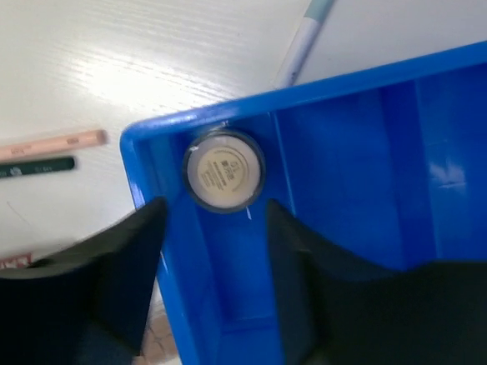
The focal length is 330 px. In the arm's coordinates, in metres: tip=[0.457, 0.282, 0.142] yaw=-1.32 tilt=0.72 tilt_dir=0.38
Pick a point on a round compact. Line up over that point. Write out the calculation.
Round compact: pixel (223, 171)
Going straight down, the gripper lands at: (234, 169)
Error right in the picture ≈ -0.009 m
Error up in the picture ≈ -0.002 m
Picture right, in the arm's axes = (cos(yaw), sin(yaw)) = (cos(-1.32), sin(-1.32)) = (0.248, -0.969)
Picture up, in the arm's axes = (-sin(yaw), cos(yaw)) = (0.969, 0.248)
Move = error right × picture right + error up × picture up = -0.009 × (0.248, -0.969) + (-0.002) × (0.969, 0.248) = (-0.004, 0.008) m
New position = tip + move = (0.457, 0.282) + (-0.004, 0.008) = (0.453, 0.290) m
Distance to move = √((-0.004)² + 0.008²) = 0.009 m
Lined up before moving (within 0.02 m)? 0.009 < 0.02, so yes
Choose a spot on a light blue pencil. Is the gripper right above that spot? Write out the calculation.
Light blue pencil: pixel (311, 23)
Going straight down, the gripper lands at: (234, 169)
Error right in the picture ≈ 0.054 m
Error up in the picture ≈ 0.106 m
Picture right, in the arm's axes = (cos(yaw), sin(yaw)) = (cos(-1.32), sin(-1.32)) = (0.248, -0.969)
Picture up, in the arm's axes = (-sin(yaw), cos(yaw)) = (0.969, 0.248)
Move = error right × picture right + error up × picture up = 0.054 × (0.248, -0.969) + 0.106 × (0.969, 0.248) = (0.116, -0.026) m
New position = tip + move = (0.457, 0.282) + (0.116, -0.026) = (0.573, 0.256) m
Distance to move = √(0.116² + (-0.026)²) = 0.119 m
Lined up (within 0.02 m)? 0.119 ≥ 0.02, so no
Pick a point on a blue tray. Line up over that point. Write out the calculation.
Blue tray: pixel (353, 173)
Going straight down, the gripper lands at: (234, 169)
Error right in the picture ≈ 0.091 m
Error up in the picture ≈ -0.007 m
Picture right, in the arm's axes = (cos(yaw), sin(yaw)) = (cos(-1.32), sin(-1.32)) = (0.248, -0.969)
Picture up, in the arm's axes = (-sin(yaw), cos(yaw)) = (0.969, 0.248)
Move = error right × picture right + error up × picture up = 0.091 × (0.248, -0.969) + (-0.007) × (0.969, 0.248) = (0.016, -0.090) m
New position = tip + move = (0.457, 0.282) + (0.016, -0.090) = (0.473, 0.192) m
Distance to move = √(0.016² + (-0.090)²) = 0.091 m
Lined up before moving (within 0.02 m)? 0.091 ≥ 0.02, so no
